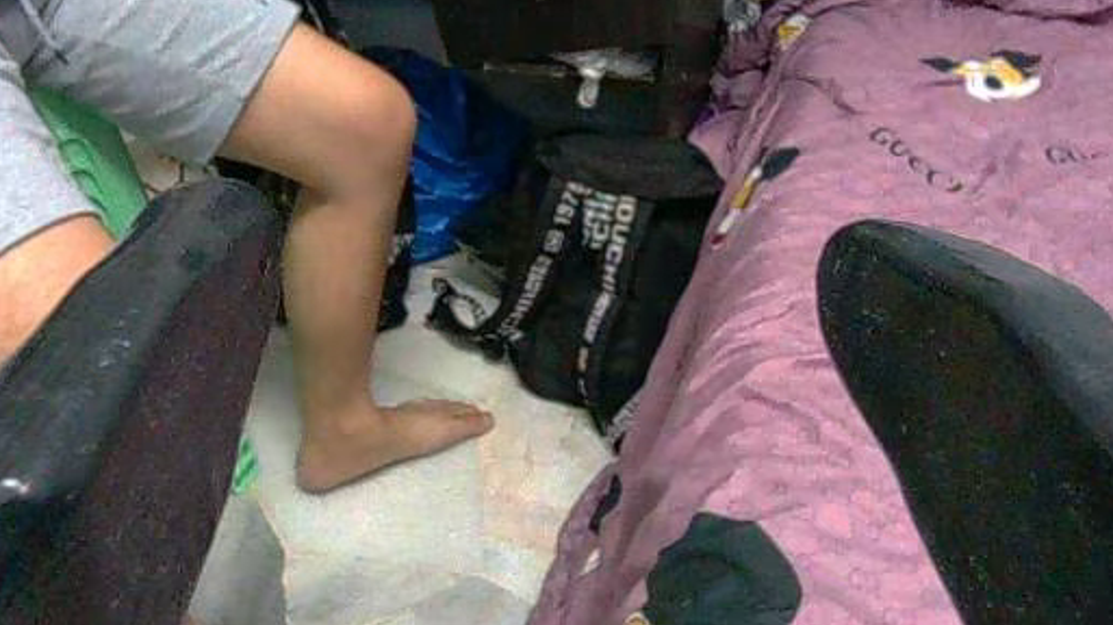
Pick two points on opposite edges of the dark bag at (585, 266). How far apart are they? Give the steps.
Actual size ≈ 37.5 cm
Edge pixels: (519, 375), (662, 140)
Size in pixels = √((662 − 519)² + (375 − 140)²) = 275 px
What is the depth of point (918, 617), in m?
0.452
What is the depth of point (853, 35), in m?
1.115
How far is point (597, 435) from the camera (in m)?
1.138
